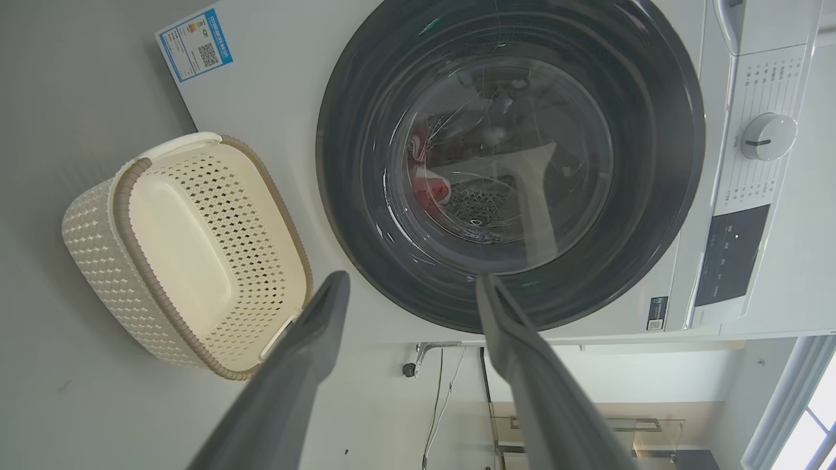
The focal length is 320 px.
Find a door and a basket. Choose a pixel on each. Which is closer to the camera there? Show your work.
Door: pixel (653, 130), depth ≈ 33.5 cm
Basket: pixel (91, 241), depth ≈ 24.4 cm
Depths: 24.4 < 33.5
Answer: basket
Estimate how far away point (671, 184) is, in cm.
34.4
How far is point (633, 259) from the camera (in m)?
0.39
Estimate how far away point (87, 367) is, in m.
0.32
